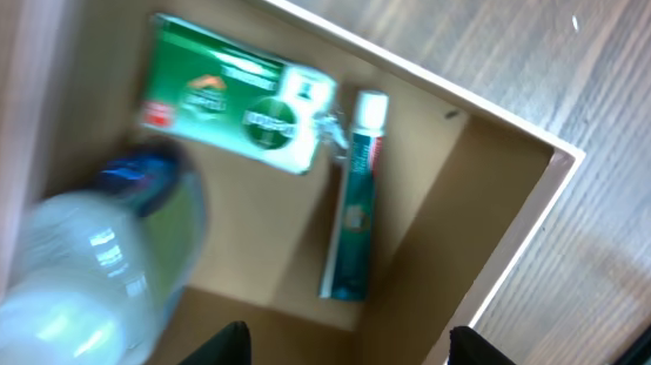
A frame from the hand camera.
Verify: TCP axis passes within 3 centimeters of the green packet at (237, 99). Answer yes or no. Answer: No.
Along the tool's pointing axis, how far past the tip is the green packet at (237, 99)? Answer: Approx. 12.6 centimeters.
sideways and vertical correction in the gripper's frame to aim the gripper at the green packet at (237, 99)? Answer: 5.8 centimeters to the left / 3.5 centimeters up.
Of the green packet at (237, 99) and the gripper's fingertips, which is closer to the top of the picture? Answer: The green packet at (237, 99).
